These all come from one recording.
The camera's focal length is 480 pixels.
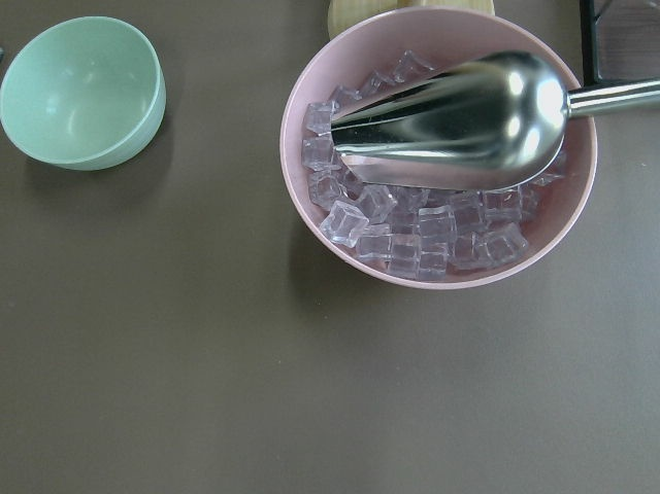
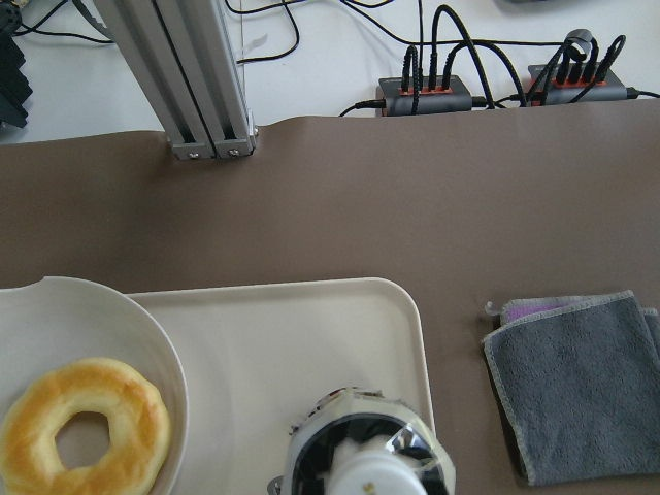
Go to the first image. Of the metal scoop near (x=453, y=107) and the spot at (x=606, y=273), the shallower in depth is the metal scoop near (x=453, y=107).
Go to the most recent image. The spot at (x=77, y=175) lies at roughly 39.4cm from the camera.
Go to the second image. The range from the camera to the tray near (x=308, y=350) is 35.3cm.
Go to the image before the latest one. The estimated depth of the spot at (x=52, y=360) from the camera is 38.2cm.
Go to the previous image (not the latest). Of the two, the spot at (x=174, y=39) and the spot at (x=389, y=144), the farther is the spot at (x=174, y=39).
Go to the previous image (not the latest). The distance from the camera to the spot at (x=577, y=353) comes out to 35.3cm.
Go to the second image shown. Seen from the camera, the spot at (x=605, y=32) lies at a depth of 58.2cm.
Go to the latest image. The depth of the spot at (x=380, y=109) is 52.7cm.
